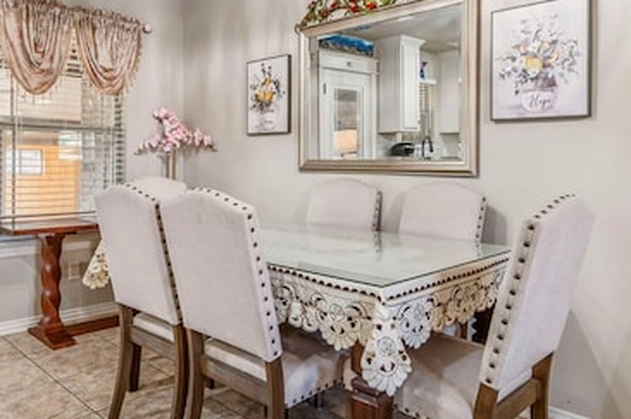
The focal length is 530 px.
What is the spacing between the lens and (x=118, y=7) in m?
3.89

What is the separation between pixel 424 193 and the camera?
275 centimetres

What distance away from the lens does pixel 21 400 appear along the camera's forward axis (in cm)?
259

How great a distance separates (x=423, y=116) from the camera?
112 inches

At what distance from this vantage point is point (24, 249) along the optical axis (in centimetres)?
356

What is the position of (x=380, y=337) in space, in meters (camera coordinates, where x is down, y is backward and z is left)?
(0.35, -1.56, -0.18)

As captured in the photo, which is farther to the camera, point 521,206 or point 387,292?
point 521,206

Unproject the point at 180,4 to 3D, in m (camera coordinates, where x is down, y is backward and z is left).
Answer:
(-1.78, -4.31, 1.17)

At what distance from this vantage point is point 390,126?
3.00 m

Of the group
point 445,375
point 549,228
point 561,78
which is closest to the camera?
point 549,228

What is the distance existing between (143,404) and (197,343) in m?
0.86

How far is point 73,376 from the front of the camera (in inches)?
114

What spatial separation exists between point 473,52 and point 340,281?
1.54 m

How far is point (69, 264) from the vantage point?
150 inches

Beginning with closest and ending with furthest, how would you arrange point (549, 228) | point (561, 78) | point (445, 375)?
point (549, 228), point (445, 375), point (561, 78)

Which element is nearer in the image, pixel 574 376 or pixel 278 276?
pixel 278 276

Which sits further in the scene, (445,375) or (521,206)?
(521,206)

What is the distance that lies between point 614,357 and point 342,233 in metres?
1.25

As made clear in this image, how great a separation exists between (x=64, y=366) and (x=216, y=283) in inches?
70.8

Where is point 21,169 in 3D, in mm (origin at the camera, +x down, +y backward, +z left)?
(-276, -3499, 2045)

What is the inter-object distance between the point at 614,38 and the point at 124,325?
2433 mm

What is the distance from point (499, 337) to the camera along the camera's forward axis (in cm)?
158

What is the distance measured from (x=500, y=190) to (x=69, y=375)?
247 cm
